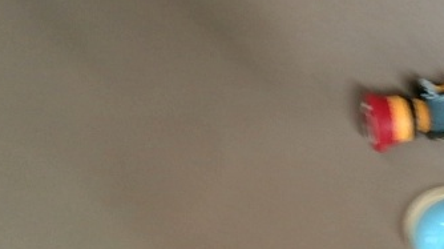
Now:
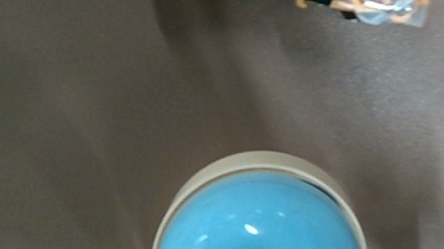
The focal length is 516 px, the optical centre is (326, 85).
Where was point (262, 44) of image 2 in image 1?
[424, 148]
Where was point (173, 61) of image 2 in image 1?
[392, 167]
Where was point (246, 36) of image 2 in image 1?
[417, 147]
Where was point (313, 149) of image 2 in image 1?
out of view
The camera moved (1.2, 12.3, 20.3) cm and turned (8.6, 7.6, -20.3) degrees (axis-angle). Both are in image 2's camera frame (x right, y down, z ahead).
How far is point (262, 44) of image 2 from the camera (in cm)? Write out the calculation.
Match in image 1: (424, 148)
Lens distortion: small
With the camera's turn undone = (424, 148) rotated by (-8.6, -7.6, 20.3) degrees = (316, 245)
Parallax in y = 245 − 44 = 201 px
Pixels from centre = 245 − 85 = 160 px
Depth = (focal length × move down − pixels from centre × move ahead) ÷ parallax = (516 × 12.3 − 160 × 20.3) ÷ 201 = (6346.8 − 3248) ÷ 201 = 3098.8 ÷ 201 = 15.4 cm
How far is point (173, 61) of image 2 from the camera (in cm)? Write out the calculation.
Match in image 1: (392, 167)
Lens distortion: small
With the camera's turn undone = (392, 167) rotated by (-8.6, -7.6, 20.3) degrees = (278, 253)
Parallax in y = 253 − 61 = 192 px
Pixels from centre = 253 − 85 = 168 px
Depth = (focal length × move down − pixels from centre × move ahead) ÷ parallax = (516 × 12.3 − 168 × 20.3) ÷ 192 = (6346.8 − 3410.4) ÷ 192 = 2936.4 ÷ 192 = 15.3 cm
